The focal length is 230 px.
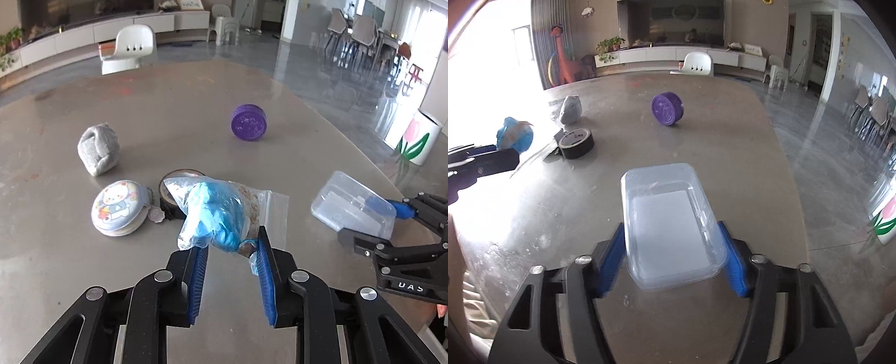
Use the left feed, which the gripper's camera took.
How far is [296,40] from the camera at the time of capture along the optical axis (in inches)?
127.03

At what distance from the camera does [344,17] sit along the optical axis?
8.971 feet

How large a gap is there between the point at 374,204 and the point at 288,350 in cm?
15.6

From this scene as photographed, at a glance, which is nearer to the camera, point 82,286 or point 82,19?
point 82,286

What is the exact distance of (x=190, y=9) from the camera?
2.152 meters

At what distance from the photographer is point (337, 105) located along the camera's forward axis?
4.908 ft

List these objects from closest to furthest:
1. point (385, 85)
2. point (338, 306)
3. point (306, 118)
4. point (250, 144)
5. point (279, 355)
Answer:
point (338, 306) → point (279, 355) → point (250, 144) → point (306, 118) → point (385, 85)

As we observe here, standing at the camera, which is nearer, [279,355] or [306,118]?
[279,355]

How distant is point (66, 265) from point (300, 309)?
19.0 cm

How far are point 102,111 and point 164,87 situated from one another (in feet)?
0.445

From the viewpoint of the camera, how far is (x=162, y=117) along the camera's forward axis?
1.074 feet

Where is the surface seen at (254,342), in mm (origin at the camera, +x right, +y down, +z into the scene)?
(21, 115, 132)

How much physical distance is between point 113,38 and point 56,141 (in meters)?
2.457

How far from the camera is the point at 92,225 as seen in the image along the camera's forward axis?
188mm

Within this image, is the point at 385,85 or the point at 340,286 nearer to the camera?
the point at 340,286

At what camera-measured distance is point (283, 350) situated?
5.02 inches

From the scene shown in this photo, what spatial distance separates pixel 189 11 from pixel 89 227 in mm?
2830

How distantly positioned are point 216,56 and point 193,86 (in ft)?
6.587

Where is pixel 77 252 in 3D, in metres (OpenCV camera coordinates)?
(-0.131, 0.063, 0.166)

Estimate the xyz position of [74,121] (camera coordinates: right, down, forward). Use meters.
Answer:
(-0.251, -0.099, 0.311)

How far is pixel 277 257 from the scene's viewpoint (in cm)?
9.0

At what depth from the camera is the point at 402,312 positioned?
0.455ft

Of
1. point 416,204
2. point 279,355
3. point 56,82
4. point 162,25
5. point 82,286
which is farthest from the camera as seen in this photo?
point 162,25
